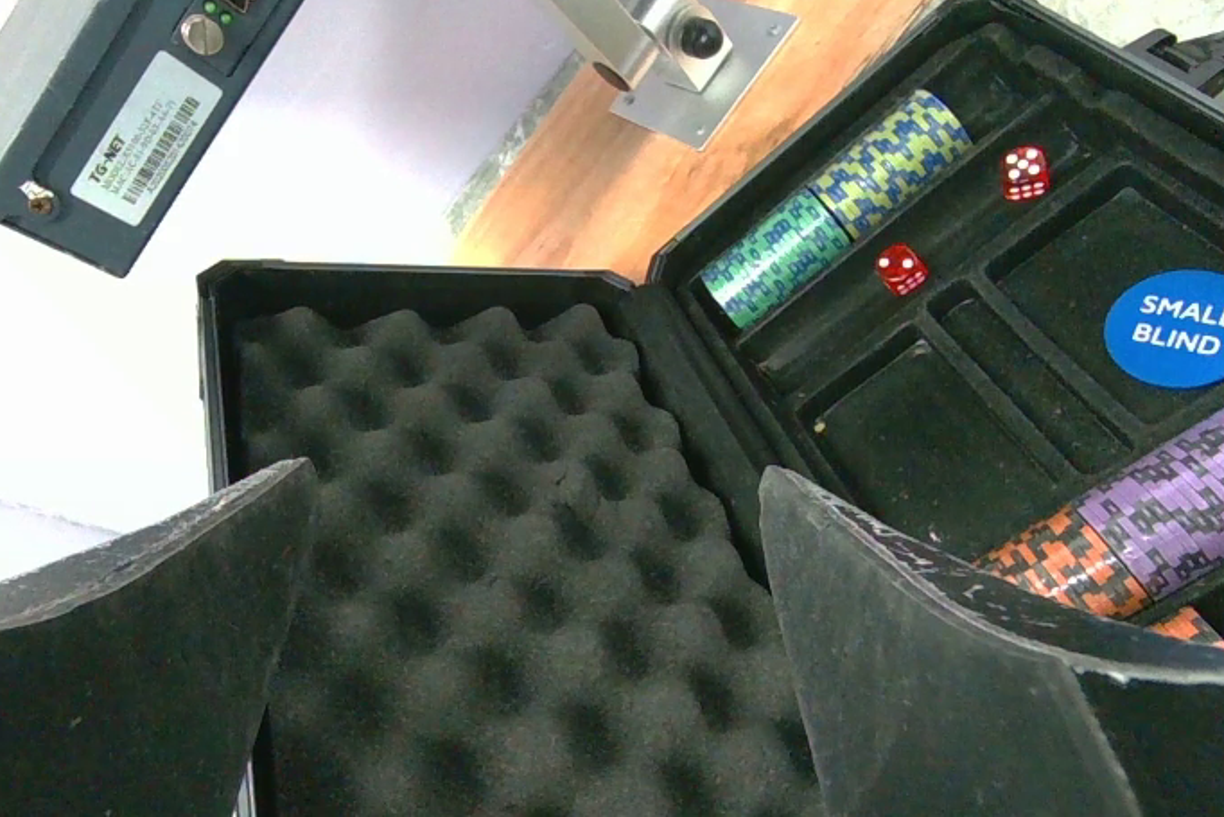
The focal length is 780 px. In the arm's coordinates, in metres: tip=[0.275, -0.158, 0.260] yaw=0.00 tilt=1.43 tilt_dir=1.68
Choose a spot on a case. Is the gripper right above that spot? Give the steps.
Case: at (941, 403)
Going straight down, the gripper lands at: (891, 661)
Offset right in the image ≈ 0.042 m
Offset up in the image ≈ 0.105 m
Image right, in the arm's axes = (cos(yaw), sin(yaw)) = (cos(0.00), sin(0.00)) = (1.000, 0.000)
Image up, in the arm's axes = (-sin(yaw), cos(yaw)) = (0.000, 1.000)
Move = offset right × image right + offset up × image up = 0.042 × (1.000, 0.000) + 0.105 × (0.000, 1.000) = (0.042, 0.105) m
New position = tip + move = (0.275, -0.158) + (0.042, 0.105) = (0.317, -0.053) m
Distance to move = √(0.042² + 0.105²) = 0.113 m
Lined up (within 0.02 m)? 0.113 ≥ 0.02, so no
